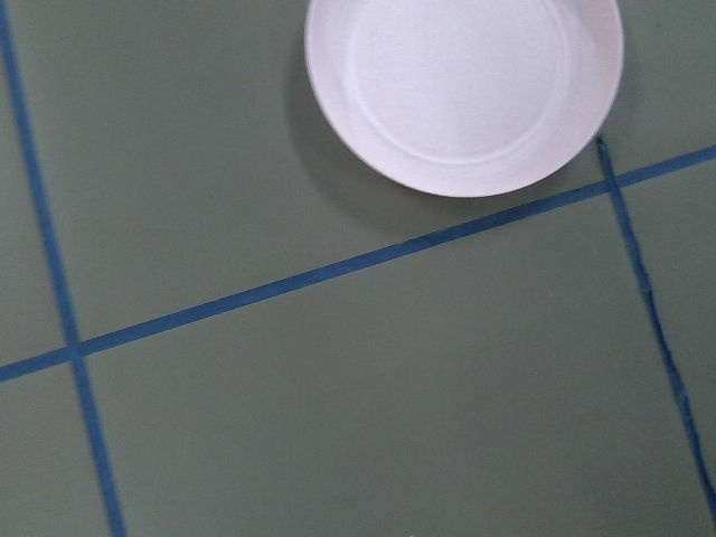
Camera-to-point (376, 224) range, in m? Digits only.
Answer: 0.380
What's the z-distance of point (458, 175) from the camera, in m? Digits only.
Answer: 0.376
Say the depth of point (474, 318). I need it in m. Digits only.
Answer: 0.379
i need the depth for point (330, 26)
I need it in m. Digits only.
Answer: 0.373
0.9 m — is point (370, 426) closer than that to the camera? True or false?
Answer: True
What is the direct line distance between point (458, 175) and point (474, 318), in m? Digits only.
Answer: 0.105
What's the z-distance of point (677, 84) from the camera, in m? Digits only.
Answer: 0.404
